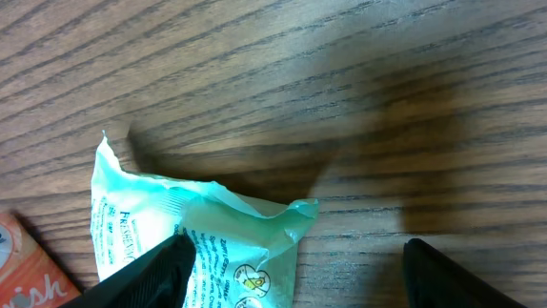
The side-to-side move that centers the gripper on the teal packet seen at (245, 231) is 0.6 inches left.
